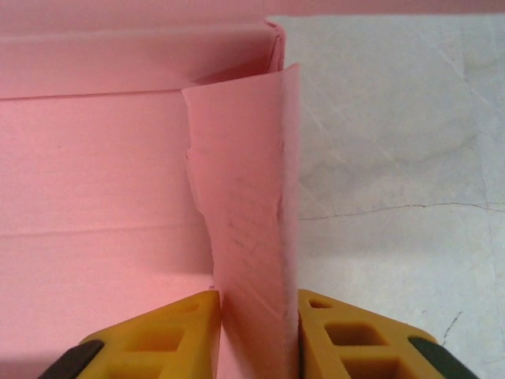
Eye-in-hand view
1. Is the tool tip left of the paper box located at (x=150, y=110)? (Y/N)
N
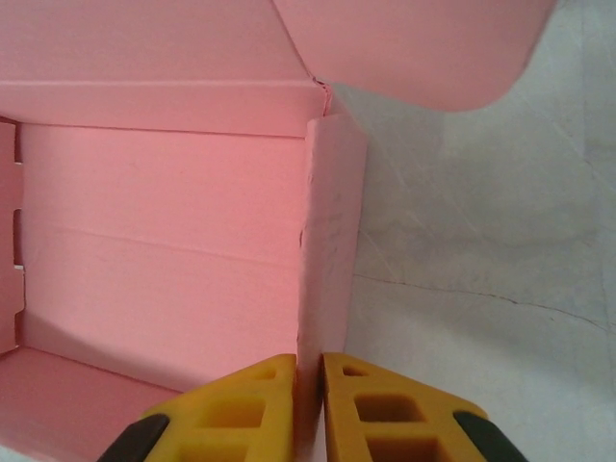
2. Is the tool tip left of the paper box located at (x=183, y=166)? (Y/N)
N
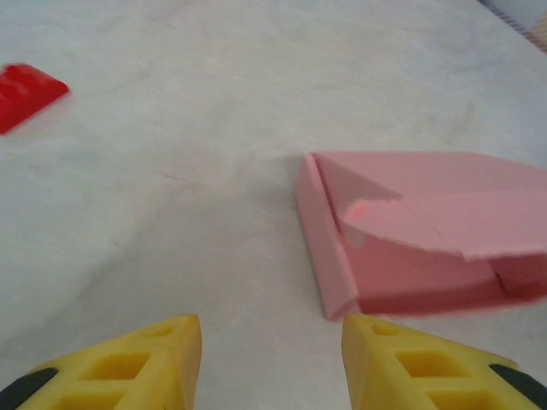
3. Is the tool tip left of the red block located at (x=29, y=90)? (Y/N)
N
